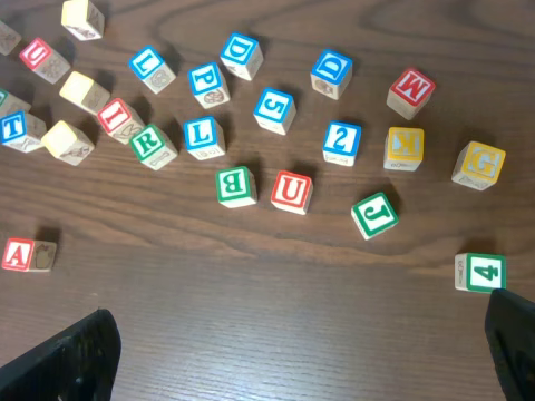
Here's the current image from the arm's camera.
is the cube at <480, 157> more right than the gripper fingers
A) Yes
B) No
A
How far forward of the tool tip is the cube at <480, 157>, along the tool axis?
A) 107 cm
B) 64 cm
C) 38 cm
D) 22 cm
D
